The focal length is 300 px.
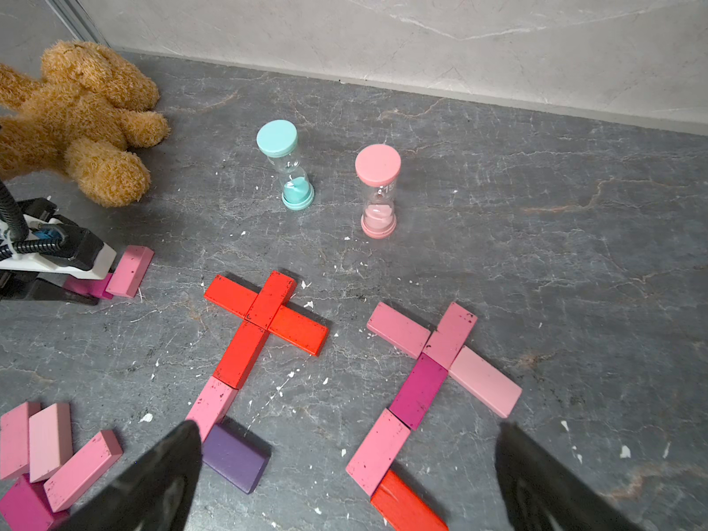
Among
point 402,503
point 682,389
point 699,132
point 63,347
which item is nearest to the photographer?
point 402,503

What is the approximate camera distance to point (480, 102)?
445 millimetres

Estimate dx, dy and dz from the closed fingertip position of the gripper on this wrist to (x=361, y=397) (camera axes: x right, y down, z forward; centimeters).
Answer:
(0.7, 7.0, 19.8)

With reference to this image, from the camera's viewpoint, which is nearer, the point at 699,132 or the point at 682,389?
the point at 682,389

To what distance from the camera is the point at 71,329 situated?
0.354m

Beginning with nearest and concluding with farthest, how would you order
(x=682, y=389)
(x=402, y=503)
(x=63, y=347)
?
1. (x=402, y=503)
2. (x=682, y=389)
3. (x=63, y=347)

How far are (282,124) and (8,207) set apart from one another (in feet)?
0.775

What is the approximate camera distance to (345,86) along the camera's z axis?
0.488m

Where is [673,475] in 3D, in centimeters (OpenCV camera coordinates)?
(26.3, 16.1, 24.6)

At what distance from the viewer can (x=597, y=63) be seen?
1.280 ft

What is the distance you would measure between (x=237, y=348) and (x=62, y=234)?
18.4 cm

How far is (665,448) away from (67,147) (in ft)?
2.406

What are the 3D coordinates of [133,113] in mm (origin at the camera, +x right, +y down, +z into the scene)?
(-348, -224, 468)

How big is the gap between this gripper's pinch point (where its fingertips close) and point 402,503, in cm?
20.6

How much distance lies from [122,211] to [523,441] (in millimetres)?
522

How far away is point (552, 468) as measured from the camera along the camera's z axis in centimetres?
7.2

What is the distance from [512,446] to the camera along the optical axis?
86mm

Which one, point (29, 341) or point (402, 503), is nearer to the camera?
point (402, 503)

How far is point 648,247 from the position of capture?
327 millimetres

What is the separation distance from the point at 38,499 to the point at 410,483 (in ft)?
1.127

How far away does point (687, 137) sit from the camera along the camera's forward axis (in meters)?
0.381

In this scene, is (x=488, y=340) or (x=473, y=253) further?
(x=473, y=253)

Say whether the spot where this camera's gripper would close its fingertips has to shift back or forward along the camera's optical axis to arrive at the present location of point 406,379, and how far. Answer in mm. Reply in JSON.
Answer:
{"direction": "forward", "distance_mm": 188}

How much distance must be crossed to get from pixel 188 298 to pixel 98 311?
0.375 ft

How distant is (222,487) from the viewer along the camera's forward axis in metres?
0.272

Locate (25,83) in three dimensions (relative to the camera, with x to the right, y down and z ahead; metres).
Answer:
(-0.462, -0.239, 0.414)

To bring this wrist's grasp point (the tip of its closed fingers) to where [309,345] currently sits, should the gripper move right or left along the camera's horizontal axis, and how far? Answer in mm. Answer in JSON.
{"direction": "left", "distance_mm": 47}
